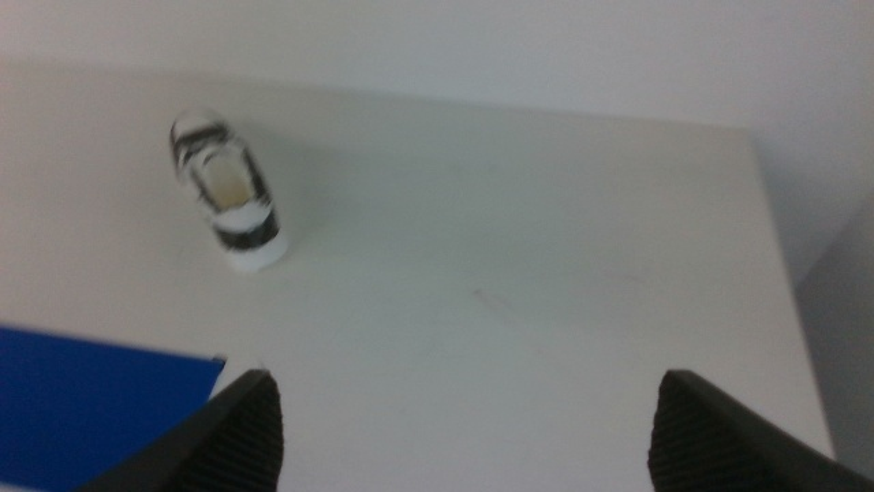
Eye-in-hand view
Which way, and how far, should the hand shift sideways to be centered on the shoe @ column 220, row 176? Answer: I'd say 15.4 cm to the left.
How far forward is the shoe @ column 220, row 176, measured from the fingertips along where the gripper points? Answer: 30.6 cm along the approach axis.
